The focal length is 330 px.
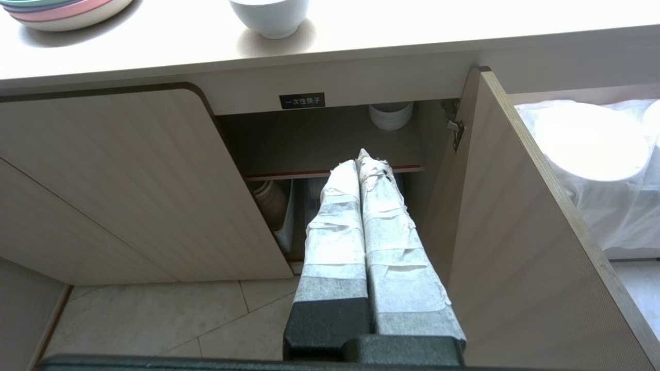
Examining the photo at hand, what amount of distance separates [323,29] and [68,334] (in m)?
1.352

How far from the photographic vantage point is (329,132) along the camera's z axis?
894 mm

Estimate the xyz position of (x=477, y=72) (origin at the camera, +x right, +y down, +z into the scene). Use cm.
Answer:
(19.3, -15.2, 43.5)

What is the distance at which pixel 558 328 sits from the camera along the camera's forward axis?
0.340m

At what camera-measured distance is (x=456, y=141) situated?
21.11 inches

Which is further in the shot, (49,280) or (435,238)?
(49,280)

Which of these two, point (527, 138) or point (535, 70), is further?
point (535, 70)

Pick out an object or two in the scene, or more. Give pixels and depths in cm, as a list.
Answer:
- cabinet [319,139]: 88.3 cm
- white-lined bin [593,170]: 75.9 cm

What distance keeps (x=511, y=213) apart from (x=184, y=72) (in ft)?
1.487

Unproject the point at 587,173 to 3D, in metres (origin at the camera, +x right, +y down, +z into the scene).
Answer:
(0.588, -0.033, 0.754)

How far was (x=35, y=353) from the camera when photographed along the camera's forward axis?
1.092m

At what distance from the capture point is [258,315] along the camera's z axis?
113.5 centimetres

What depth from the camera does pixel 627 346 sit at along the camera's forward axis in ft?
0.847

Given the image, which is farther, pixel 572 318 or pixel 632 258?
pixel 632 258

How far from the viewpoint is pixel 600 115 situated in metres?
0.828

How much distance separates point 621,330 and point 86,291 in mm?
1520

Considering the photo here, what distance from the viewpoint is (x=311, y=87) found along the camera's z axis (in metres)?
0.468

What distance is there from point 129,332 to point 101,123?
92.9 cm
